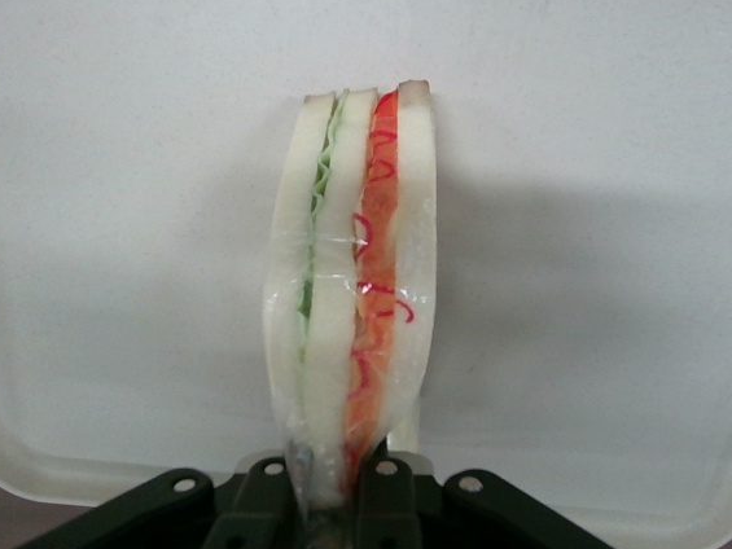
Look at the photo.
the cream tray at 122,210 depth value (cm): 21.1
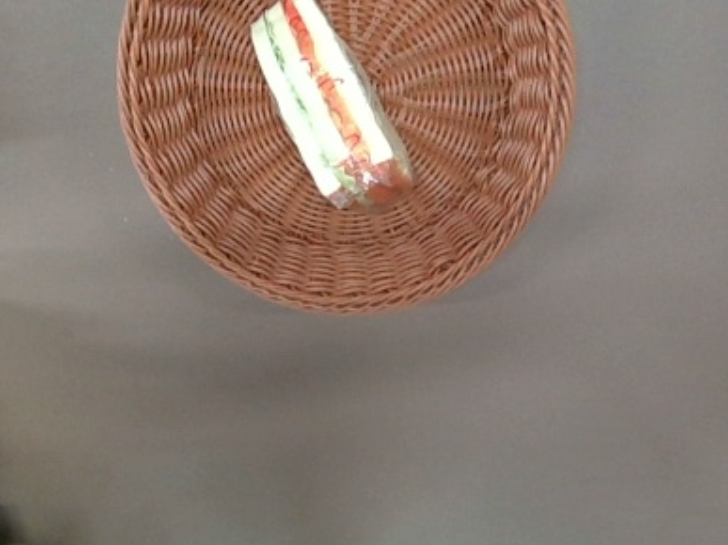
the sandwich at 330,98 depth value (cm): 43.6
